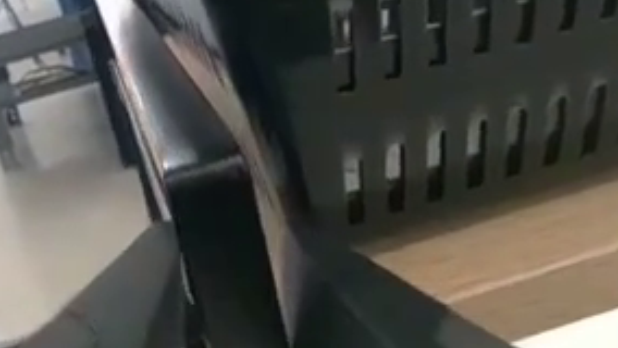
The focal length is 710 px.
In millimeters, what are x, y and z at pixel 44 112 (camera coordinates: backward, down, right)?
(-3488, -319, -1373)

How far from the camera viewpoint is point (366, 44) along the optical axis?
0.465 feet

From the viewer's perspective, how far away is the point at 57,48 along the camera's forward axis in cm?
268.3

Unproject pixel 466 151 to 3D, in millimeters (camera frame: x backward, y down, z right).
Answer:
(-169, -5, 34)

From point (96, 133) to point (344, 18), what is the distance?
10.195 feet

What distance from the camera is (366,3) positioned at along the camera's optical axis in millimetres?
136

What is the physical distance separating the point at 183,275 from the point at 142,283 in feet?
0.049

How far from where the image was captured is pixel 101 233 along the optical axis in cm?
228.4

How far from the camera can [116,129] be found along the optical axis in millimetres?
2720

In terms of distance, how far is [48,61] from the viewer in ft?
10.001

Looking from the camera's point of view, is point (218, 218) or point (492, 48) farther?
point (492, 48)

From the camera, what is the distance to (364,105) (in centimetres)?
15.0

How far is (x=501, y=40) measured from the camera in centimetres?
15.5

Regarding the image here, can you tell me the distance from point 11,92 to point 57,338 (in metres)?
3.188

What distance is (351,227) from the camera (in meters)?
0.167

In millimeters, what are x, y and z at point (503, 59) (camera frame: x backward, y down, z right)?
(-158, -24, 40)

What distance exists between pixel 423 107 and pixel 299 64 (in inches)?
1.30

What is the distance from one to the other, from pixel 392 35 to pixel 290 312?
6.4 cm

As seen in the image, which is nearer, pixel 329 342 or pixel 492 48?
pixel 329 342

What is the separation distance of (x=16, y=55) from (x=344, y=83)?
2.835m
